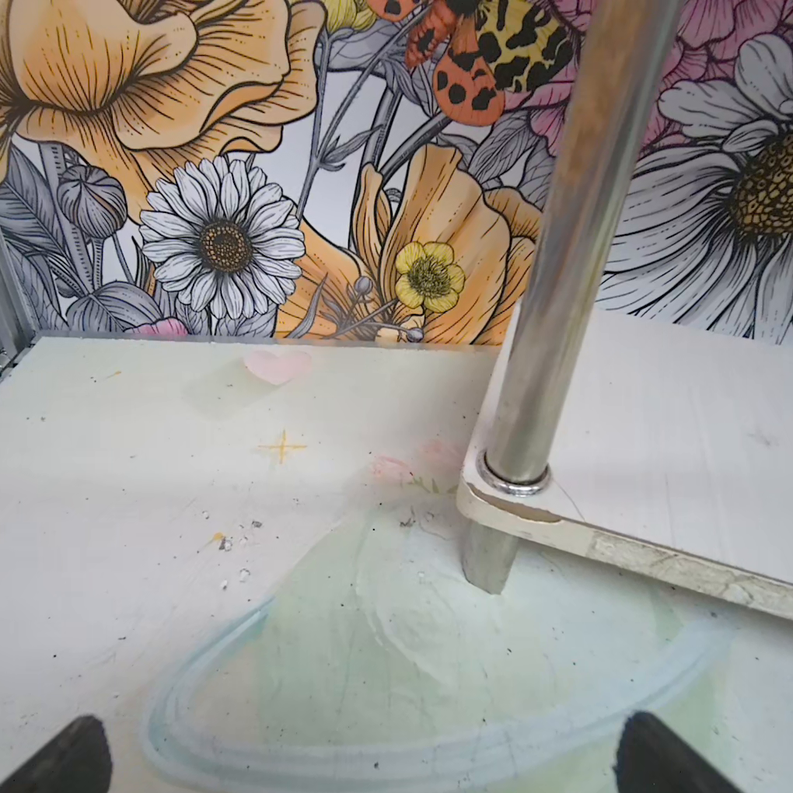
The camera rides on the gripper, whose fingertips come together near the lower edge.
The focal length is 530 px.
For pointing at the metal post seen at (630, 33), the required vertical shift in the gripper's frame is up.
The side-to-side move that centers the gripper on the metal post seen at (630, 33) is 3 inches right.
